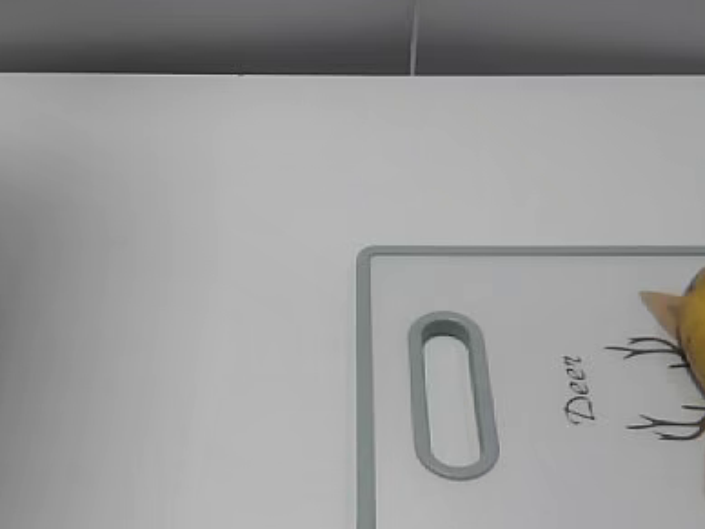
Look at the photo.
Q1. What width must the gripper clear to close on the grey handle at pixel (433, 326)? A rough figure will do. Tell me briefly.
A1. Somewhere near 40 millimetres.

